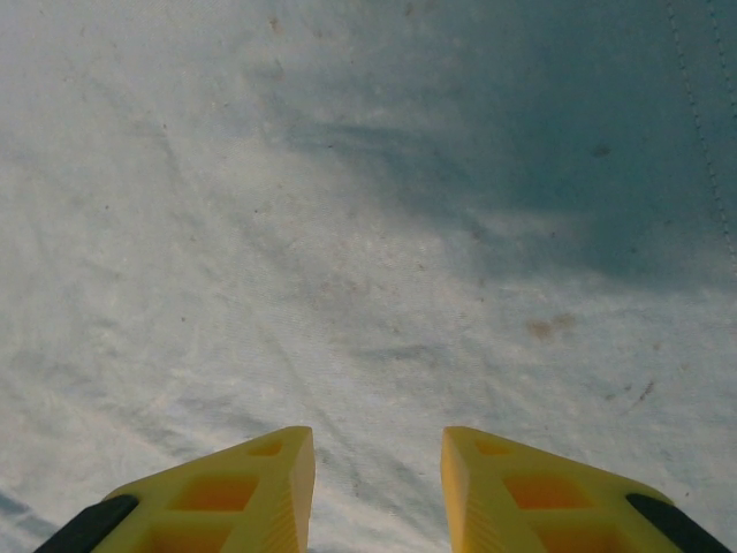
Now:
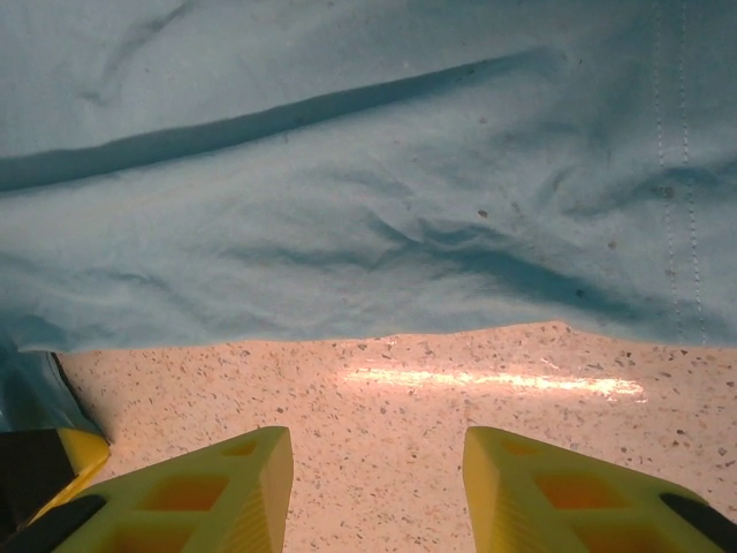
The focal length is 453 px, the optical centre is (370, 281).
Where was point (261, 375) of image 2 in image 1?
hidden
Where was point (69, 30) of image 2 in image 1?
[26, 159]
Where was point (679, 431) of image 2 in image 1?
out of view
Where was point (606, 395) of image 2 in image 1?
out of view
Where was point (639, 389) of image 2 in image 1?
out of view
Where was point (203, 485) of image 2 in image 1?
on the gripper
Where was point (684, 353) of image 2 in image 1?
out of view
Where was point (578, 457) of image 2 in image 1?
on the gripper
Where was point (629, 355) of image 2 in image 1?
out of view
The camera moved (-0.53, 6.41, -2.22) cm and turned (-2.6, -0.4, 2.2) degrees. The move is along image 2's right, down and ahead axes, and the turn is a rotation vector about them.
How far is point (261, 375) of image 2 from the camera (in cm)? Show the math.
In image 1: hidden, so can't triangulate
Depth by eye ≈ 24.1 cm
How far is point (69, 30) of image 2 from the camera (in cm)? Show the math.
In image 1: (26, 159)
Lens distortion: small
Corrected for the turn = (26, 159) rotated by (2.6, 0.4, -2.2) degrees = (22, 151)
Parallax in y = 151 − 30 = 121 px
Pixels from centre = 151 − 281 = -130 px
Depth = (focal length × move down − pixels from centre × move ahead) / parallax = (453 × 6.41 − (-130) × (-2.22)) / 121 = (2903.73 − 288.6) / 121 = 2615.13 / 121 = 21.6 cm
